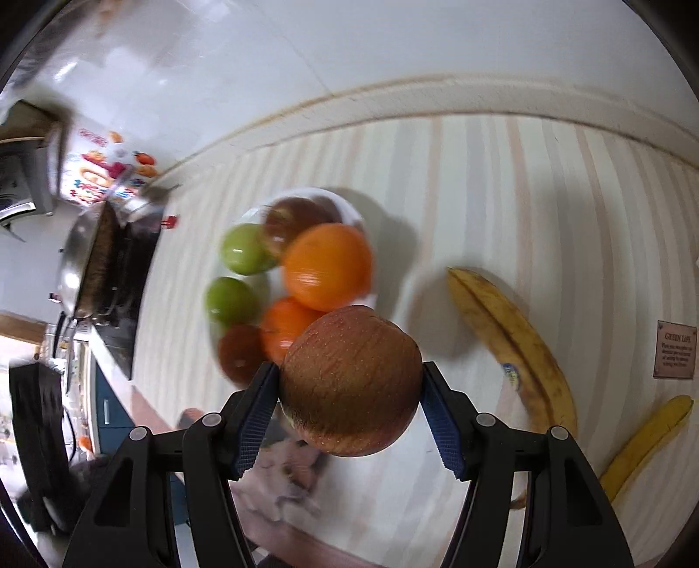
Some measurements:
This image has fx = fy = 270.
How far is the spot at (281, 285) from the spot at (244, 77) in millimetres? 262
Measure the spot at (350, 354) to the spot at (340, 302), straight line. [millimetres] 81
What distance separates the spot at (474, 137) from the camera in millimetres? 215
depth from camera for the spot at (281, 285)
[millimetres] 272
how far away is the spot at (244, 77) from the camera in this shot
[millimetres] 227
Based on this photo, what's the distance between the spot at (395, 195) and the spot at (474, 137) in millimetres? 107
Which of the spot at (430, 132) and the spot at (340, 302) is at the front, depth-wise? spot at (340, 302)
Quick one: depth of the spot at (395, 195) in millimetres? 242
